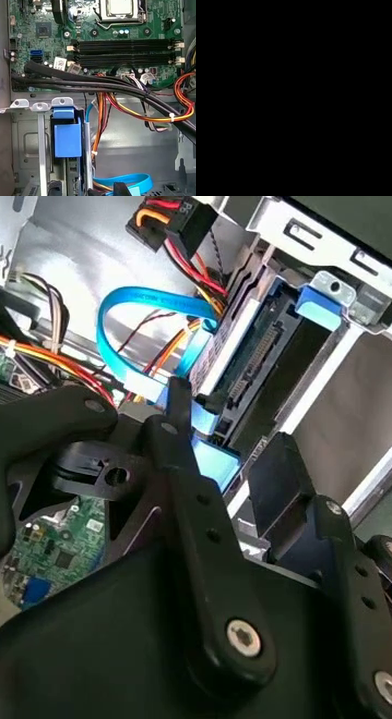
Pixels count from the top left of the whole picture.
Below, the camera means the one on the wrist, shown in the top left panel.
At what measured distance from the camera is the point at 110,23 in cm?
32.6

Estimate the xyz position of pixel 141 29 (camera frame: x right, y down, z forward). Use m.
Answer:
(0.060, -0.096, 0.332)

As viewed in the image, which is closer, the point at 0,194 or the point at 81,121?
the point at 81,121

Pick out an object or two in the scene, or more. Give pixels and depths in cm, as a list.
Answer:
- disk (66, 137): 18.0 cm

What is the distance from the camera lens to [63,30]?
320 millimetres

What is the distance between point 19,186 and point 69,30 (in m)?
0.235

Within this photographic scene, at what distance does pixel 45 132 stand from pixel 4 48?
0.159 m

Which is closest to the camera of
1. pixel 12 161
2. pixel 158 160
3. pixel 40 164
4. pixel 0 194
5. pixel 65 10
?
pixel 40 164

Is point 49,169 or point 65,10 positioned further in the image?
point 65,10

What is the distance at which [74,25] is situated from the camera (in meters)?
0.322

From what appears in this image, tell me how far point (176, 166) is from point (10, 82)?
246mm

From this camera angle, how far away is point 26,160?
325 millimetres

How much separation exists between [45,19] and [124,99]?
162mm

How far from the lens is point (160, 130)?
0.307m

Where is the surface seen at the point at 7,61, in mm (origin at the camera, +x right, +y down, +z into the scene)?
(-124, -50, 306)

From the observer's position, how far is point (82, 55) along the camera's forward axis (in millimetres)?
317

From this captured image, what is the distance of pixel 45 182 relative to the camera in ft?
0.597

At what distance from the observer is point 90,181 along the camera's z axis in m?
0.193
